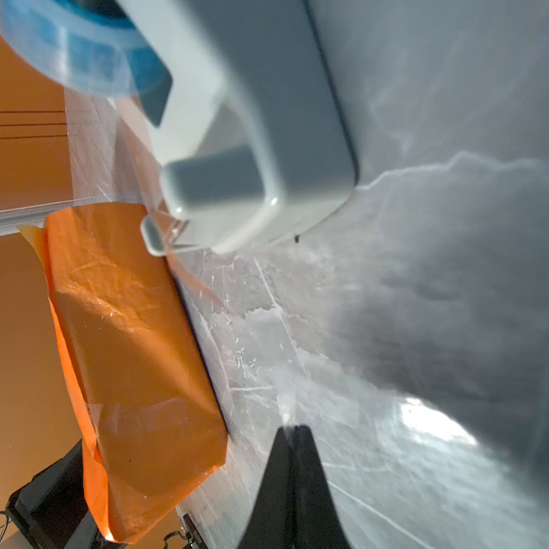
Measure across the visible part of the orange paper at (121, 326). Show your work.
Real size ≈ 19.7 cm
Opposite edges: (92, 204), (167, 512)
Size in the image = √((167 - 92)² + (512 - 204)²) = 317 px
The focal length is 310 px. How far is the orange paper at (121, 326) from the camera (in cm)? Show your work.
Distance from the camera = focal length × real size / size in the image = 310 × 19.7 / 317 = 19.3 cm
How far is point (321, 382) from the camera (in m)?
0.12
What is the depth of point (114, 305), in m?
0.21
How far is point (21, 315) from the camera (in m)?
0.75
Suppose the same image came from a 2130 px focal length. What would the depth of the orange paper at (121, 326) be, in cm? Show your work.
Distance from the camera = focal length × real size / size in the image = 2130 × 19.7 / 317 = 132.4 cm
